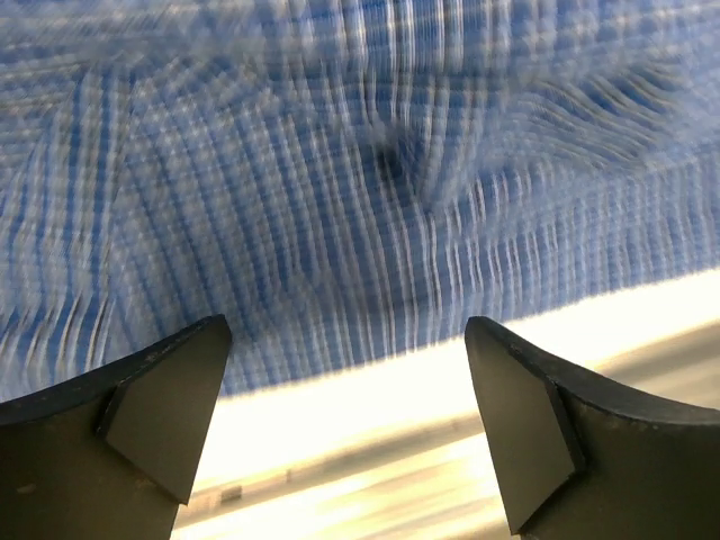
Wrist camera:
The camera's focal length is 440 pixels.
What's the depth of point <379, 414> in this frame? Round it.
23 centimetres
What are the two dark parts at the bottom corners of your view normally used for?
Gripping and holding objects
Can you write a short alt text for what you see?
A rumpled blue and white patterned cloth lies on a pale surface in front of two dark gripper fingers.
What is the depth value of point <235, 34>? Round it.
12 centimetres
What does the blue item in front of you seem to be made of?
It seems to be made of thin woven fabric.
how far point <289, 120> from the checked cloth at <338, 191>
Round it.
3 centimetres
Which sits in front relative to the camera, point <38, 425> or the checked cloth at <338, 191>?
point <38, 425>
